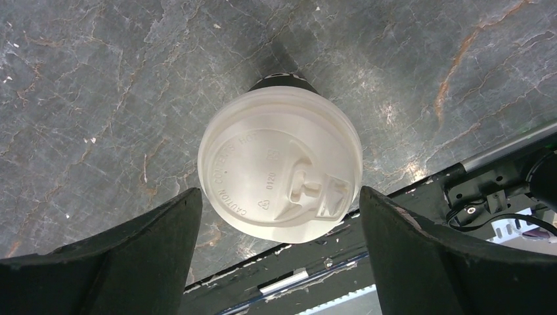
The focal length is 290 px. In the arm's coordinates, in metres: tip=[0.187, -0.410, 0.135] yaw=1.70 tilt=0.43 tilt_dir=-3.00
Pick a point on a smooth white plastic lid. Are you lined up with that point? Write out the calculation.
Smooth white plastic lid: at (279, 159)
Going straight down, the gripper lands at: (279, 192)
Error right in the image ≈ 0.001 m
Error up in the image ≈ 0.020 m
Image right, in the arm's axes = (cos(yaw), sin(yaw)) = (cos(1.70), sin(1.70)) = (-0.129, 0.992)
Image up, in the arm's axes = (-sin(yaw), cos(yaw)) = (-0.992, -0.129)
Move = error right × image right + error up × image up = 0.001 × (-0.129, 0.992) + 0.020 × (-0.992, -0.129) = (-0.020, -0.002) m
Goal = tip + move = (0.187, -0.410) + (-0.020, -0.002) = (0.167, -0.412) m
Length of the move = √((-0.020)² + (-0.002)²) = 0.02010 m
Lined up (within 0.02 m)? 0.02010 ≥ 0.02, so no
